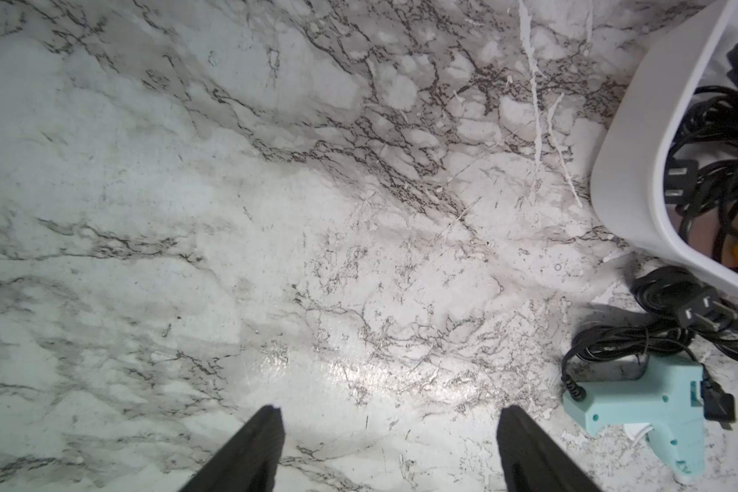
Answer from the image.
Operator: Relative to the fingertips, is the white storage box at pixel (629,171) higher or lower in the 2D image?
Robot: higher
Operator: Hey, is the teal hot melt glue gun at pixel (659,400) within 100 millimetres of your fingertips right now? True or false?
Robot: false
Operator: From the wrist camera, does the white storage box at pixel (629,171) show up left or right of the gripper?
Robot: right
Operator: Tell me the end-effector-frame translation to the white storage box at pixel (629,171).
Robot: 143 millimetres to the right / 50 millimetres up / 112 millimetres forward
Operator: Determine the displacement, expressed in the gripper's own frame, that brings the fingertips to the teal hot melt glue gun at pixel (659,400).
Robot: 206 millimetres to the right / 105 millimetres down / 88 millimetres forward
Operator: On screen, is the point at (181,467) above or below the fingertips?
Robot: below
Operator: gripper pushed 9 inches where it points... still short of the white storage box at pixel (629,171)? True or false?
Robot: false
